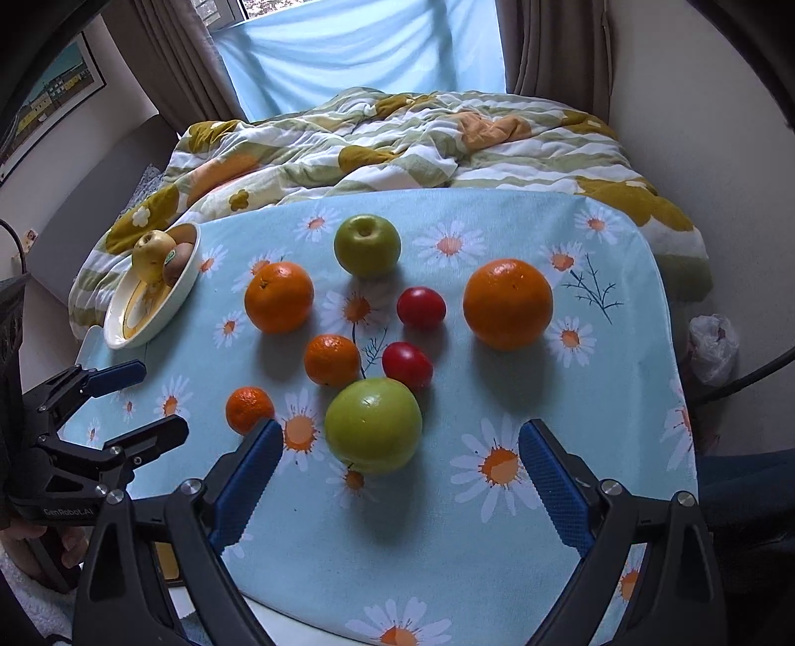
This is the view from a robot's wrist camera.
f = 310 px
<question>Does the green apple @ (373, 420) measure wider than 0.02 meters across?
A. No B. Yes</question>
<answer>B</answer>
